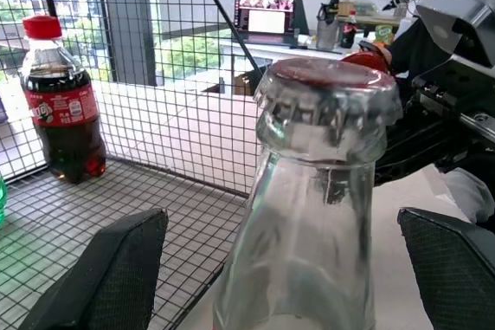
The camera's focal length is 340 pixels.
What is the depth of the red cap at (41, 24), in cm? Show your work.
True size: about 2.1 cm
Endpoints: (40, 15), (43, 39)
Size in pixels = sqrt((43 - 40)^2 + (39 - 15)^2) = 24 px
Distance = focal length * true size / size in pixels = 340 * 2.1 / 24 = 29.8 cm
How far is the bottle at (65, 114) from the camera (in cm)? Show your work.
True size: about 15.7 cm
Endpoints: (35, 15), (85, 176)
Size in pixels = sqrt((85 - 35)^2 + (176 - 15)^2) = 169 px
Distance = focal length * true size / size in pixels = 340 * 15.7 / 169 = 31.6 cm
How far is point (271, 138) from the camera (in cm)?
8.8
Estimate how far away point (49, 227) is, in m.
0.31
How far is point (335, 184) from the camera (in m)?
0.09
